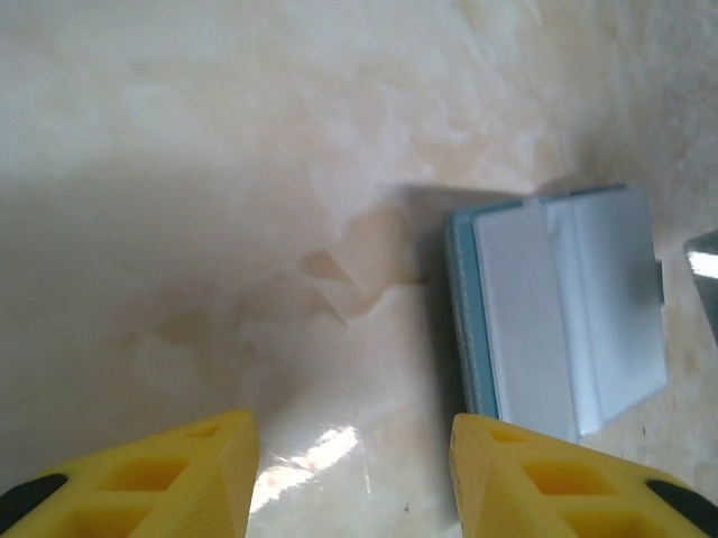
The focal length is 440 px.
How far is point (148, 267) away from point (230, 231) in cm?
1.9

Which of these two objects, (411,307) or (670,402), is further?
(670,402)

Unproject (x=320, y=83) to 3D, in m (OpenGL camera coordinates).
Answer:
(-0.008, 0.050, -0.116)

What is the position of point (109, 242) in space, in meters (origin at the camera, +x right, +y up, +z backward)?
(-0.046, 0.006, -0.084)

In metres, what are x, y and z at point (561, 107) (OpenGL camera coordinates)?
(0.094, 0.075, -0.197)

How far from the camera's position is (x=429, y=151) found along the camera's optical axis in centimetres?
14.1

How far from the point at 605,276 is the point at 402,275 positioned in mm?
106

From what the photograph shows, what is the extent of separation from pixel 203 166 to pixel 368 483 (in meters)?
0.09

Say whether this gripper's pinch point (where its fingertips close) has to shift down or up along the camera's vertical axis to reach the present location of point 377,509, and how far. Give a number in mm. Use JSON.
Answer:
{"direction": "down", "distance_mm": 31}

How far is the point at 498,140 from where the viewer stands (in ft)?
0.54

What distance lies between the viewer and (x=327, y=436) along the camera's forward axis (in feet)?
0.37

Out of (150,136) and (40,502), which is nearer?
(40,502)

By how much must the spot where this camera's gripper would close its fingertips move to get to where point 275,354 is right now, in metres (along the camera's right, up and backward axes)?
(-0.019, 0.015, -0.010)

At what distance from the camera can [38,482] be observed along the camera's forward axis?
0.06 meters

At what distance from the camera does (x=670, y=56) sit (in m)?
0.29

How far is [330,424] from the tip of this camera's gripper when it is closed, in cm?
2.0

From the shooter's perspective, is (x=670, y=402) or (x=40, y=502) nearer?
(x=40, y=502)

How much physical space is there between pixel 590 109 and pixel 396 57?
0.13 meters

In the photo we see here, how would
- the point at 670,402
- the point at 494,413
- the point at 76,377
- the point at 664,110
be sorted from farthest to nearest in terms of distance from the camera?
the point at 664,110 > the point at 670,402 > the point at 494,413 > the point at 76,377

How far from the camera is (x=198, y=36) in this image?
3.80 inches

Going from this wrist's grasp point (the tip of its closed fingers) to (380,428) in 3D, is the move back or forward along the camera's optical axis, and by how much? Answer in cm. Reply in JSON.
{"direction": "forward", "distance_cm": 2.9}

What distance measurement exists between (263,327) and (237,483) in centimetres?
3.5

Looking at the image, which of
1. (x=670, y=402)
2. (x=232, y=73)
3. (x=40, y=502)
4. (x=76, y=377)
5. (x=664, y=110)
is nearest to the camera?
(x=40, y=502)

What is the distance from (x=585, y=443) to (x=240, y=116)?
7.63 inches

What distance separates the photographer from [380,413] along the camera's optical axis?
12.3 cm

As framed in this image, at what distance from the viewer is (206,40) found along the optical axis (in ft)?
0.32

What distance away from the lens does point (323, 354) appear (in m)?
0.11
